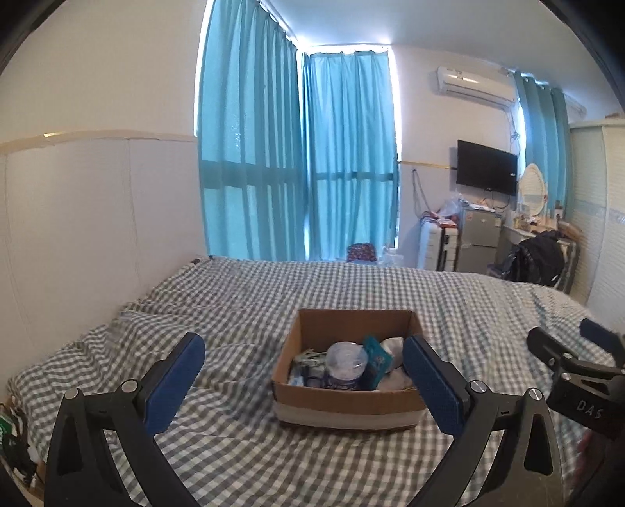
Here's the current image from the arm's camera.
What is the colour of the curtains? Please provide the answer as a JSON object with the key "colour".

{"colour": "turquoise"}

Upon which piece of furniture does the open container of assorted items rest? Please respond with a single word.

Bed

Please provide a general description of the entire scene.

The photograph shows a bedroom with a large bed covered in checked fabric, on which an open cardboard box of assorted items has been placed. Tall turquoise curtains hang at the back, and a wall-mounted television, an air conditioner and an oval mirror are visible towards the right. Dark gripper arms with blue pads extend into the foreground.

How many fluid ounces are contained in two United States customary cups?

Two United States customary cups contain 16 fluid ounces.

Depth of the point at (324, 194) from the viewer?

230.8 cm

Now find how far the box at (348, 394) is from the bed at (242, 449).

15.9 cm

